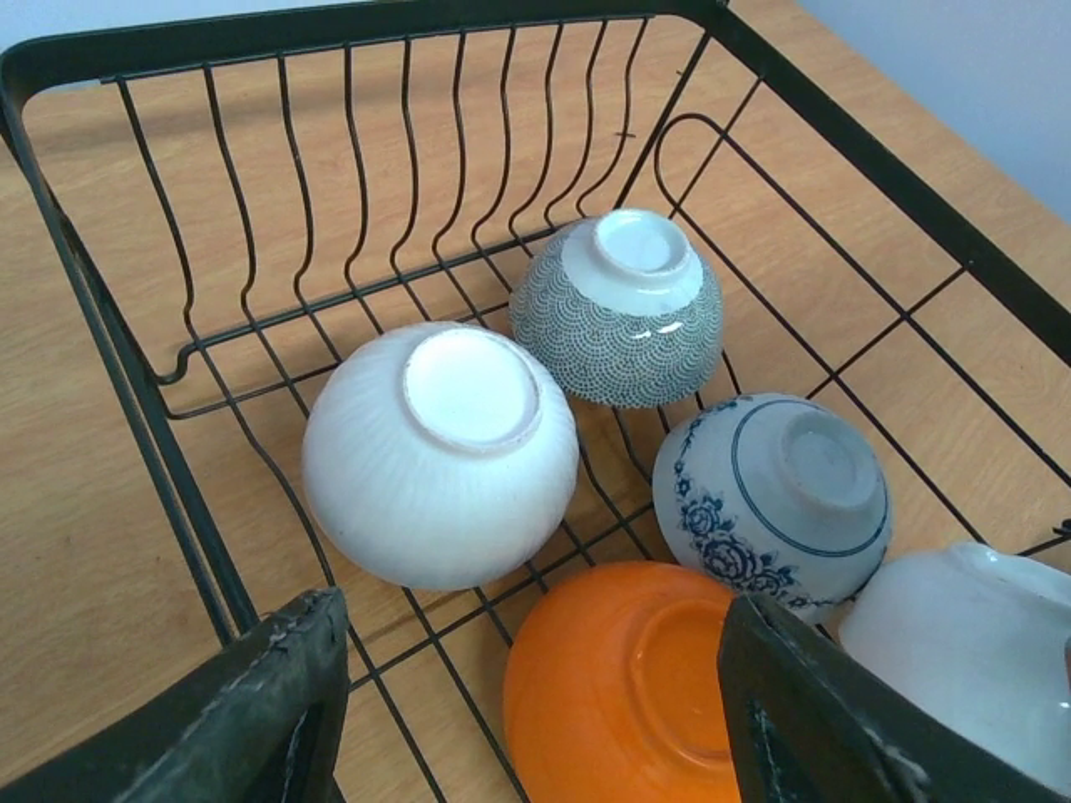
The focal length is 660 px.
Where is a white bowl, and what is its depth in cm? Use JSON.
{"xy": [440, 452], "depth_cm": 23.4}
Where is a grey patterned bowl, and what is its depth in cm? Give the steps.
Position in the image: (614, 308)
Edges: (553, 238), (698, 389)
Size in pixels = √((698 − 553)² + (389 − 238)²) = 209 px
True size ≈ 10.5 cm
Distance = focal length × true size ÷ size in pixels = 660 × 10.5 ÷ 209 = 33.2 cm
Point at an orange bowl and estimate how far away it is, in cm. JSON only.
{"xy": [611, 706], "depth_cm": 21.8}
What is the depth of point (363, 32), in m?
0.242
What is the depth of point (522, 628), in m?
0.266
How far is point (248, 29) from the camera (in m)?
0.221
